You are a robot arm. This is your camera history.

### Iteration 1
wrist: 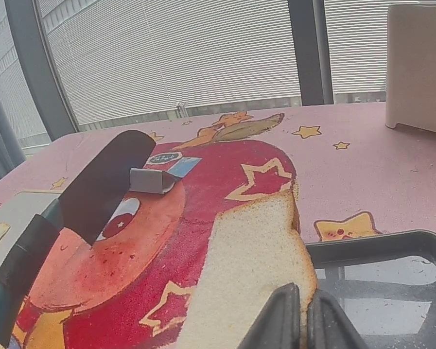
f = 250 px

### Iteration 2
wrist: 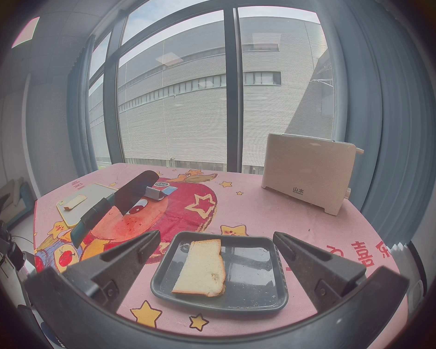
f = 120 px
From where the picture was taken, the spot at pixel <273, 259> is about 14 cm away.
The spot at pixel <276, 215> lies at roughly 23 cm from the camera.
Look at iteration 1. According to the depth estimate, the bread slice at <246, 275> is 10 cm from the camera.
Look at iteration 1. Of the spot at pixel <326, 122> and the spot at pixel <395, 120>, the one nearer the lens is the spot at pixel <395, 120>.
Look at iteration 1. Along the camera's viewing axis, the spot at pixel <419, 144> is 22 cm out.
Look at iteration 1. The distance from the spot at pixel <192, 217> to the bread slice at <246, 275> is 15 cm.
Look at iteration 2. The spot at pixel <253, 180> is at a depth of 39 cm.
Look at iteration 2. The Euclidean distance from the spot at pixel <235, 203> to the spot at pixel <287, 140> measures 19 cm.
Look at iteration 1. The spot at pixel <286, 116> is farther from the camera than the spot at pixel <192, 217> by 14 cm.
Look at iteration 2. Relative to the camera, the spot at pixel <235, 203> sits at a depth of 28 cm.
